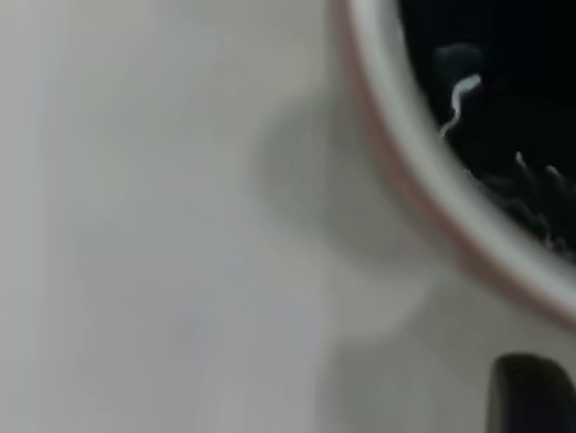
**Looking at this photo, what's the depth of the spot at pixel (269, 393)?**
Looks like 202 millimeters.

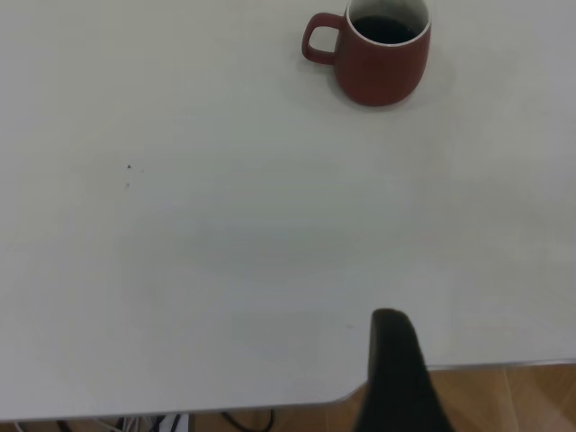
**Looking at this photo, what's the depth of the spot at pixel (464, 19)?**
Looks like 608 millimeters.

